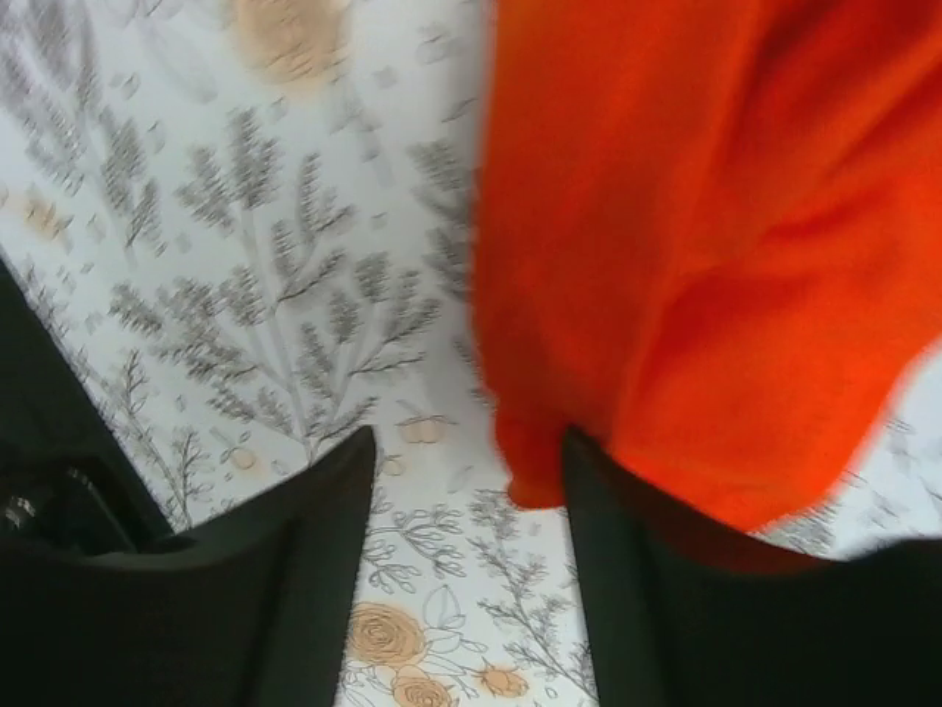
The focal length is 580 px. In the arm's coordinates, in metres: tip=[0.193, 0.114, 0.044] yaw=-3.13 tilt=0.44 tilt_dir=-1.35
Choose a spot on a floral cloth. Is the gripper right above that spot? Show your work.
Floral cloth: pixel (237, 190)
Where the gripper would land: (477, 379)
Error right in the picture ≈ -0.067 m
Error up in the picture ≈ 0.055 m
Picture right, in the arm's axes = (cos(yaw), sin(yaw)) = (cos(-3.13), sin(-3.13)) = (-1.000, -0.012)
Picture up, in the arm's axes = (-sin(yaw), cos(yaw)) = (0.012, -1.000)
Move = error right · picture right + error up · picture up = -0.067 · (-1.000, -0.012) + 0.055 · (0.012, -1.000) = (0.068, -0.054) m
New position = tip + move = (0.193, 0.114) + (0.068, -0.054) = (0.261, 0.060) m
Length of the move = √(0.068² + (-0.054)²) = 0.087 m
Lined up (within 0.02 m)? 0.087 ≥ 0.02, so no
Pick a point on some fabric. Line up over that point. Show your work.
Fabric: pixel (708, 287)
Where the gripper would land: (477, 379)
Error right in the picture ≈ 0.060 m
Error up in the picture ≈ 0.034 m
Picture right, in the arm's axes = (cos(yaw), sin(yaw)) = (cos(-3.13), sin(-3.13)) = (-1.000, -0.012)
Picture up, in the arm's axes = (-sin(yaw), cos(yaw)) = (0.012, -1.000)
Move = error right · picture right + error up · picture up = 0.060 · (-1.000, -0.012) + 0.034 · (0.012, -1.000) = (-0.060, -0.035) m
New position = tip + move = (0.193, 0.114) + (-0.060, -0.035) = (0.133, 0.079) m
Length of the move = √((-0.060)² + (-0.035)²) = 0.069 m
Already lined up (within 0.02 m)? 0.069 ≥ 0.02, so no
